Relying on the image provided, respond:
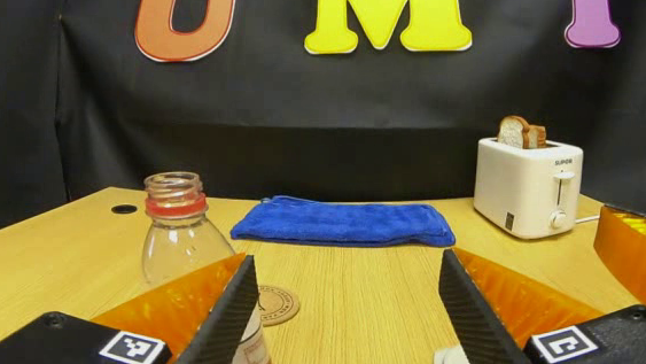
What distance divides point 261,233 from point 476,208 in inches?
15.10

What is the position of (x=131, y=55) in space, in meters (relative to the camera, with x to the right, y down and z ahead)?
(-0.470, -0.315, 0.746)

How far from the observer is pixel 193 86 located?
73.6cm

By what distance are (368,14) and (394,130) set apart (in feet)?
0.86

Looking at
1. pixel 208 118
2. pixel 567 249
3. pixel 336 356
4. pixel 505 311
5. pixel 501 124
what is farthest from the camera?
pixel 208 118

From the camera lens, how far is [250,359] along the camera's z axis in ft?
0.62

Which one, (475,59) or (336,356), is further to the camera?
(475,59)

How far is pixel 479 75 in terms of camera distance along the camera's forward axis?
620mm

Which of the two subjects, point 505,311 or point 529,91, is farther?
point 529,91

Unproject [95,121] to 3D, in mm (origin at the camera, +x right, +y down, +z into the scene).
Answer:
(-588, -143, 804)

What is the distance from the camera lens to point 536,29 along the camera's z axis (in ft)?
1.88

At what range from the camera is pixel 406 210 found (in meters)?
0.62

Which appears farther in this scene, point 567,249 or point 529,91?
point 529,91

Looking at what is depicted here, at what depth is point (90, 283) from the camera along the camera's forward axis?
1.286 feet

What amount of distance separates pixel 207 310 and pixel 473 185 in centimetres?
68.4

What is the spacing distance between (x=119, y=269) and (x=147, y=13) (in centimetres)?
67.2

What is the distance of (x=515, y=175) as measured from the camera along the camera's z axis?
487 millimetres

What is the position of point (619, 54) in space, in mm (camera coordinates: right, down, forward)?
(637, -273, 552)

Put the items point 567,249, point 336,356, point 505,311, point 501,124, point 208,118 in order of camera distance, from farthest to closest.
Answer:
point 208,118
point 501,124
point 567,249
point 336,356
point 505,311

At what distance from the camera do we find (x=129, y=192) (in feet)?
2.57

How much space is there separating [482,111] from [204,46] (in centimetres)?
60.5

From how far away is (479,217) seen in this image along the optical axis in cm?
60.9

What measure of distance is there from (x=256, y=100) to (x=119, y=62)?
387 mm
